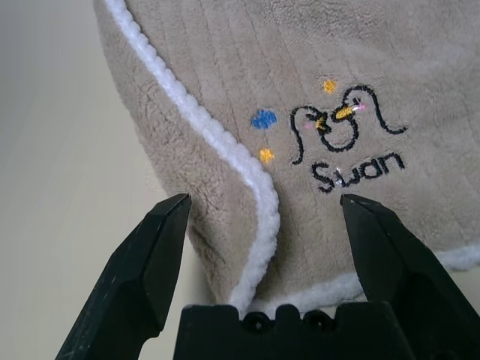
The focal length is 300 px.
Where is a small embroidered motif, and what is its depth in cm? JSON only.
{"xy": [264, 119], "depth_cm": 13.6}
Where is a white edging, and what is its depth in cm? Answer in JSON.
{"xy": [230, 151], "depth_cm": 13.3}
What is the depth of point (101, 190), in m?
0.146
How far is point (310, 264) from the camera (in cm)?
12.7
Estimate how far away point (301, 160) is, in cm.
13.5
